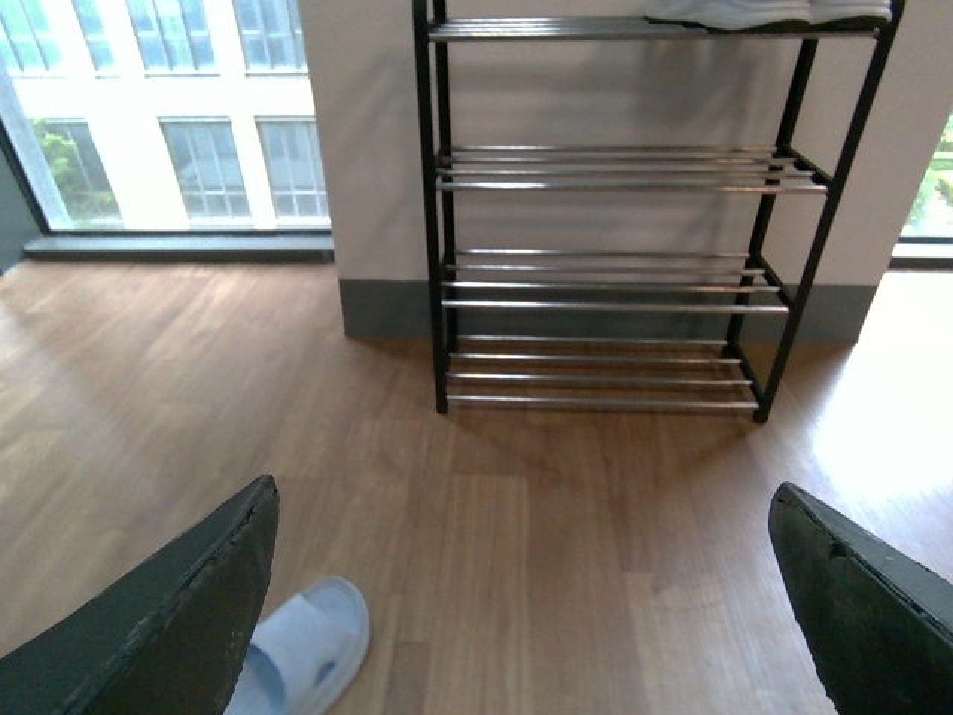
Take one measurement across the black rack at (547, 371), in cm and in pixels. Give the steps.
Physical size ≈ 50.1 cm
Opposite edges: (425, 210), (836, 210)
Apparent size = 836 - 425 = 411 px
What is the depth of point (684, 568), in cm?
68.9
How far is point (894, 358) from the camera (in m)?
1.054
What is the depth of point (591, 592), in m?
0.667
